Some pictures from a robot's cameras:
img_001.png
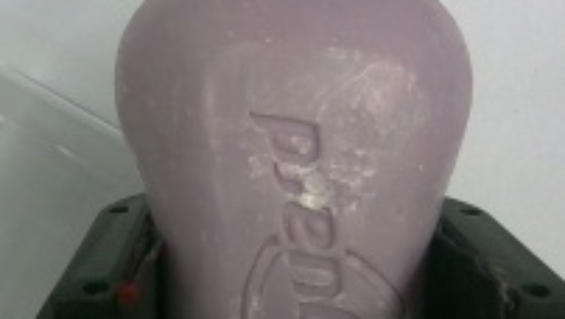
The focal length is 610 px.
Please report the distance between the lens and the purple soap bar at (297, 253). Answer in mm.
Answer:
About 70 millimeters
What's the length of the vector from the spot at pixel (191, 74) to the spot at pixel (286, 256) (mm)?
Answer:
About 23 millimeters
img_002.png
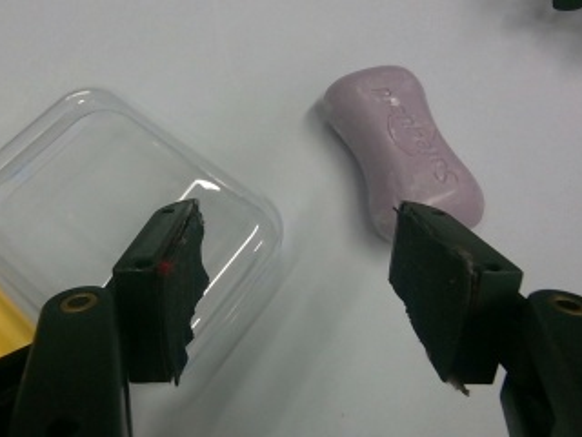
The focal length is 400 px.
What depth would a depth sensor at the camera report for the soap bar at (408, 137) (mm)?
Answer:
About 177 millimeters
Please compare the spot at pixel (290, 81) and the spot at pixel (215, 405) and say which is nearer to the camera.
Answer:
The spot at pixel (215, 405)
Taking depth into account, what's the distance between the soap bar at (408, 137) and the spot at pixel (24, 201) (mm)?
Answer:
About 183 millimeters
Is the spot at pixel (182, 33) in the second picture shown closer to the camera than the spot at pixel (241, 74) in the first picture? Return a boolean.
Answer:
False
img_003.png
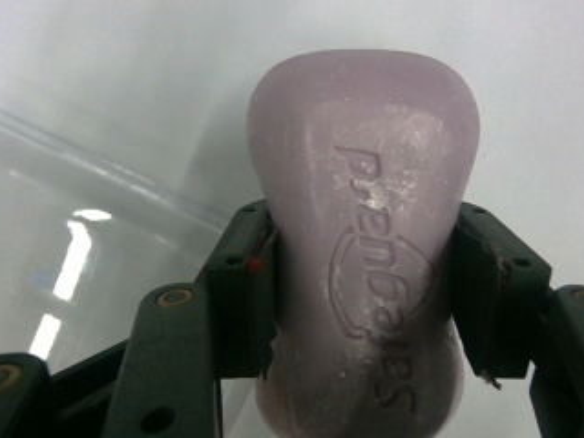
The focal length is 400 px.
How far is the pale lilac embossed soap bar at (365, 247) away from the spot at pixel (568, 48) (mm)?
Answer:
About 123 millimeters
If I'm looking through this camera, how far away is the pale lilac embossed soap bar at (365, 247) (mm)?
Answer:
About 69 millimeters
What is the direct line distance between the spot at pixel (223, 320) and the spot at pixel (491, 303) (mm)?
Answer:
About 48 millimeters
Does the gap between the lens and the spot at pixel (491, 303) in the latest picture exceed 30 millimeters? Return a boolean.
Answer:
True
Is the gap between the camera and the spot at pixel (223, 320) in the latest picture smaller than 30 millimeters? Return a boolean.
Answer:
False
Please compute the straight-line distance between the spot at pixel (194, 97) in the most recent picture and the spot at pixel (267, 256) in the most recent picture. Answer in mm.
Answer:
About 80 millimeters
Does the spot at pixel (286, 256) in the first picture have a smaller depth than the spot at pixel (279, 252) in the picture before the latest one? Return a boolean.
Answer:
True
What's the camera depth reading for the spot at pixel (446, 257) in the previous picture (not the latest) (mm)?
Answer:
About 81 millimeters
